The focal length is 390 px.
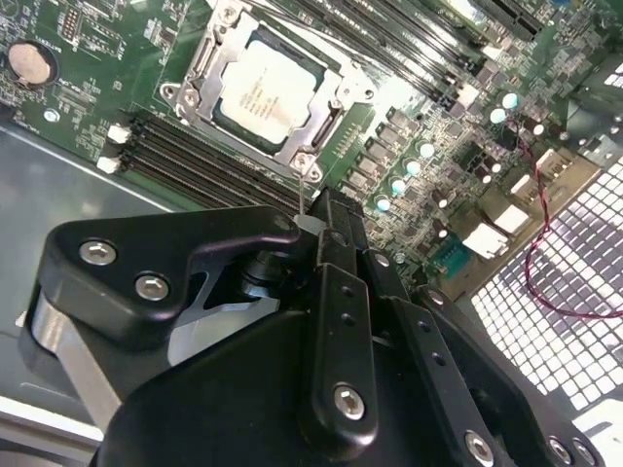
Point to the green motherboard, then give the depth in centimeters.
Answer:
(419, 126), 22.3 centimeters

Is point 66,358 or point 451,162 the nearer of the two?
point 66,358

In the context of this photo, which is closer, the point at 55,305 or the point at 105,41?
the point at 55,305

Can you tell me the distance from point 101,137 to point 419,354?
0.723 ft

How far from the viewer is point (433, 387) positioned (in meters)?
0.076

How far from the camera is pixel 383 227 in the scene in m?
0.258

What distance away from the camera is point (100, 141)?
227 mm

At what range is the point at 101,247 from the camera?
7.4 centimetres

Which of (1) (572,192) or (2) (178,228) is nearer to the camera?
(2) (178,228)

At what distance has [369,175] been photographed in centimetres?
23.8

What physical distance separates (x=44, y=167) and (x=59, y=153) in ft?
0.050

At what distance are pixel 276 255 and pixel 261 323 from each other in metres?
0.030

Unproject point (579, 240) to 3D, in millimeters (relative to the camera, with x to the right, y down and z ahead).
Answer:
(135, 5, 191)

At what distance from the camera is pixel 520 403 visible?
0.090 metres

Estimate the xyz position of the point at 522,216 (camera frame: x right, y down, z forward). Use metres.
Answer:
(0.122, -0.008, 0.220)

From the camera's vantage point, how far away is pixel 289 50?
0.198 metres

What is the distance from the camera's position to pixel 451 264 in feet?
0.858

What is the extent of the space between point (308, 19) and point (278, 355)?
175mm

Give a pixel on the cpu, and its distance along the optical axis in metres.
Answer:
(263,88), 0.204 metres

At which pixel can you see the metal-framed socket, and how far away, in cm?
(200,73), 20.2 cm
